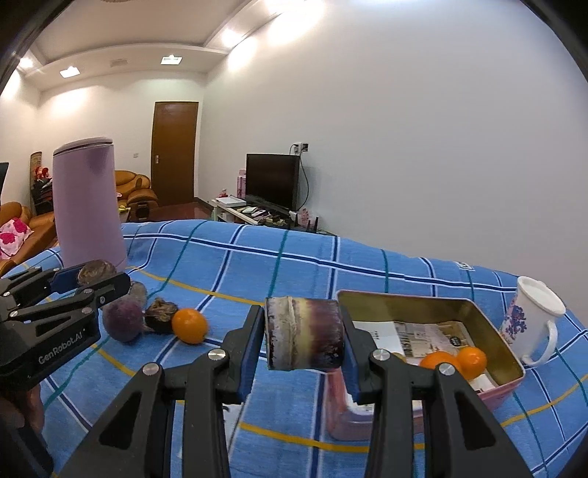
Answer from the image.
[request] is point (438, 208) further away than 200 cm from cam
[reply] no
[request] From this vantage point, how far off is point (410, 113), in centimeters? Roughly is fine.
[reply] 99 cm
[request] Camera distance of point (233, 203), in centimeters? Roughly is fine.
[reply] 215 cm
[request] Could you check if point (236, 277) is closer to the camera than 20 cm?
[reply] no
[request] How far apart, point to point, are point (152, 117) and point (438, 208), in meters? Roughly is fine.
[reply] 4.48 m
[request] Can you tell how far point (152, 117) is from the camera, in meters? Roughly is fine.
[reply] 2.93 m
